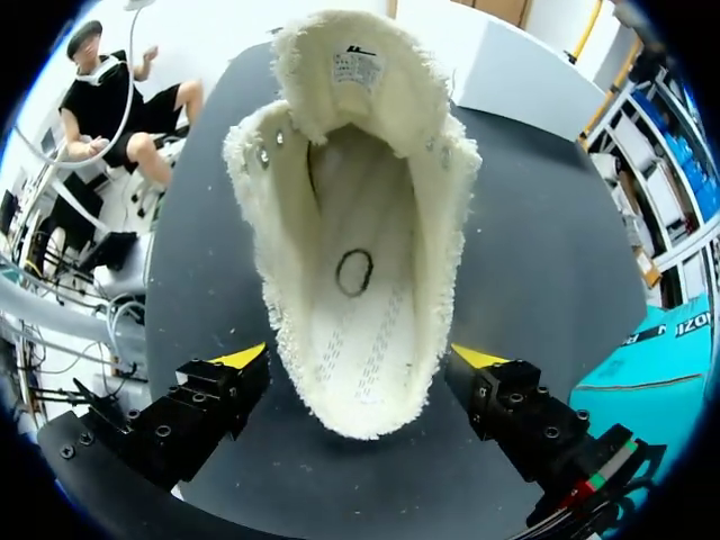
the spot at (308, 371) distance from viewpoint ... 9.9 cm
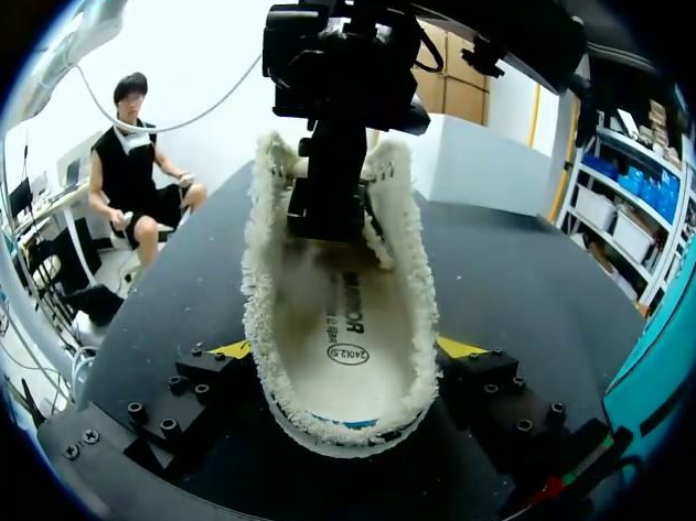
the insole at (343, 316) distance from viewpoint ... 10.7 cm
